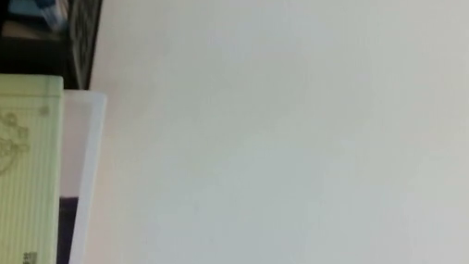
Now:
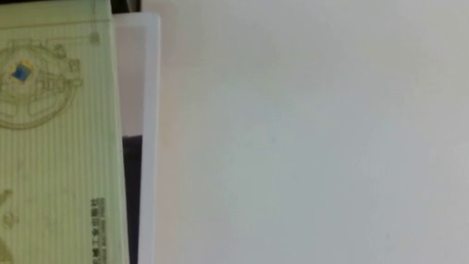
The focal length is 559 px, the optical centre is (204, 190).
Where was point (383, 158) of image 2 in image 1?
[292, 234]
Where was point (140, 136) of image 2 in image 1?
[76, 198]
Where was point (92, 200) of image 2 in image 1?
[25, 253]
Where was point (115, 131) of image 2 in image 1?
[53, 192]
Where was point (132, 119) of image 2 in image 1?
[71, 182]
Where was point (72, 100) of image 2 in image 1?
[17, 162]
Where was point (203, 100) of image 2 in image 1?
[139, 170]
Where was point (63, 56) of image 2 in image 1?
[13, 123]
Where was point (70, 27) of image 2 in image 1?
[22, 98]
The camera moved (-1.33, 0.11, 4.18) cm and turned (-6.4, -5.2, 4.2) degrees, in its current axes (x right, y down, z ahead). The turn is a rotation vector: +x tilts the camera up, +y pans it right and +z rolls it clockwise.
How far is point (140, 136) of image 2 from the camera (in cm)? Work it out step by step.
Same point in image 1: (76, 198)
Lens distortion: small
Without the rotation = (76, 198) rotated by (6.4, 5.2, -4.2) degrees = (127, 143)
Shift in x = 127 − 140 = -13 px
Pixels from centre = 127 − 204 = -77 px
Depth = (focal length × move right − pixels from centre × move ahead) / shift = (559 × (-1.33) − (-77) × 4.18) / (-13) = (-743.47 − (-321.86)) / (-13) = -421.61 / (-13) = 32.4 cm
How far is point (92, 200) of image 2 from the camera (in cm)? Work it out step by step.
Same point in image 1: (25, 253)
Lens distortion: small
Without the rotation = (25, 253) rotated by (6.4, 5.2, -4.2) degrees = (83, 200)
Shift in x = 83 − 92 = -9 px, too small to triangulate
Estimated depth ≈ 28.9 cm
